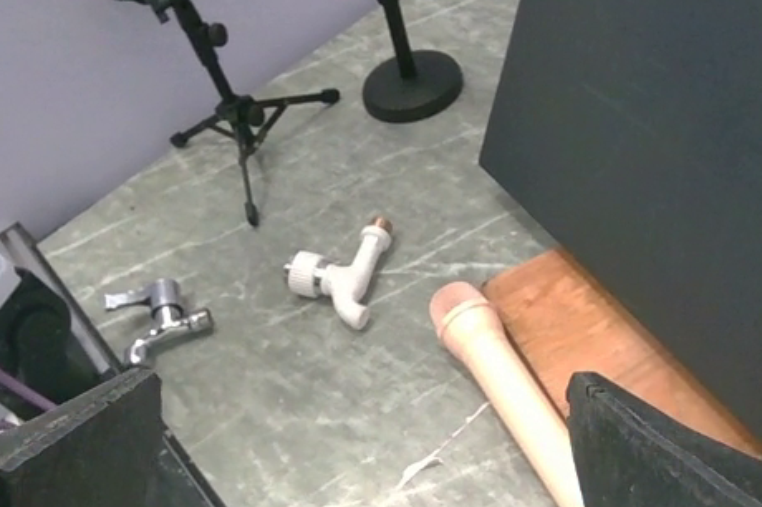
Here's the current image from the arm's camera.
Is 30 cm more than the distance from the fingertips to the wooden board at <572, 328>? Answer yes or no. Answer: no
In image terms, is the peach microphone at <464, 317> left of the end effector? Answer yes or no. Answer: no
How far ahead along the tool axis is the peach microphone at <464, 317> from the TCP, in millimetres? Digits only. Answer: 241
